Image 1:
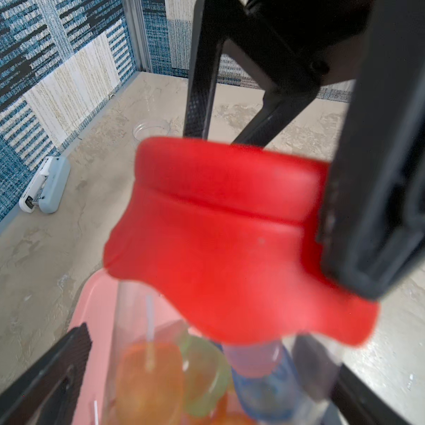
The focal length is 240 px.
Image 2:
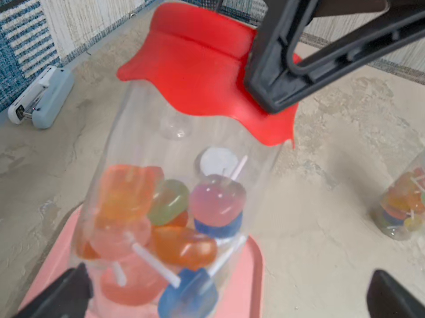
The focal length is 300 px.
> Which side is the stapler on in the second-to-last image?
left
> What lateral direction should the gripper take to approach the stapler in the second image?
left
